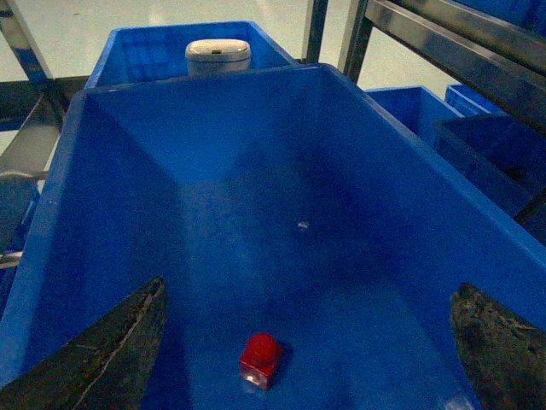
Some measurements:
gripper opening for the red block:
3.5 cm
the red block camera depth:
29.9 cm
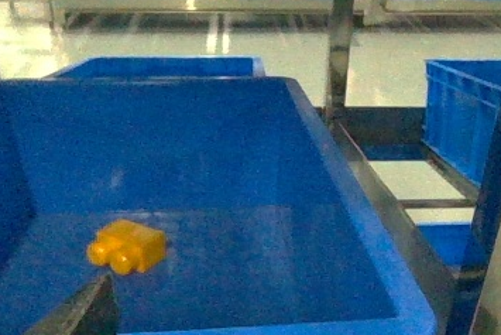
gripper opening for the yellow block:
7.2 cm
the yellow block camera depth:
58.0 cm
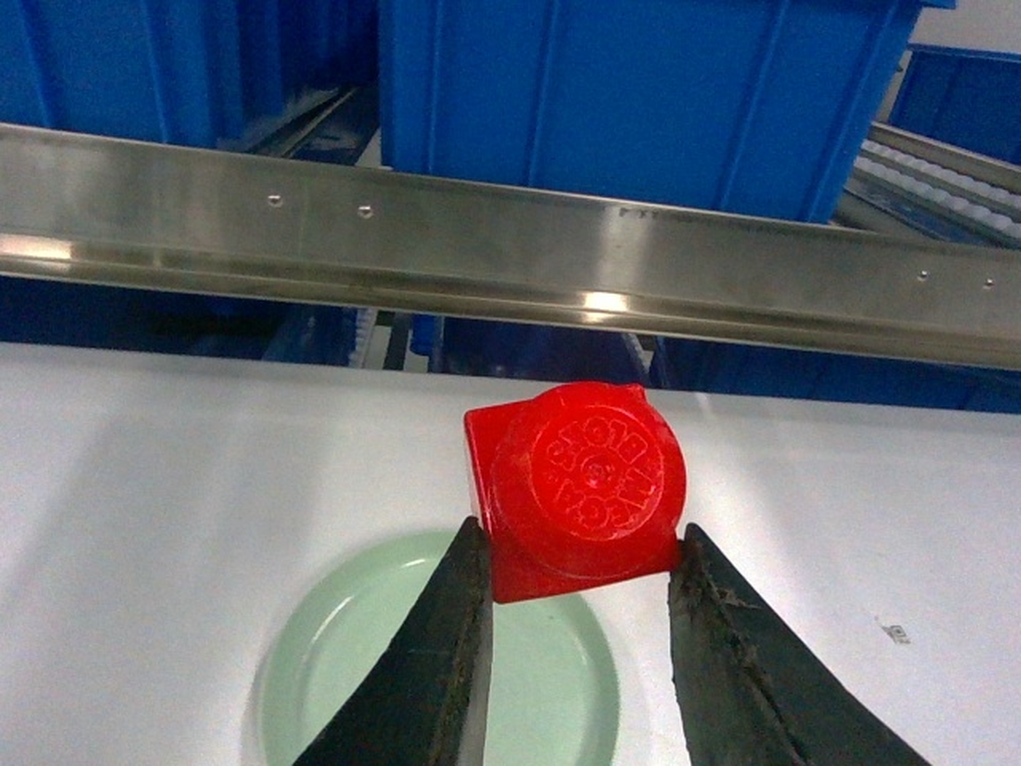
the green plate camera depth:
35.1 cm
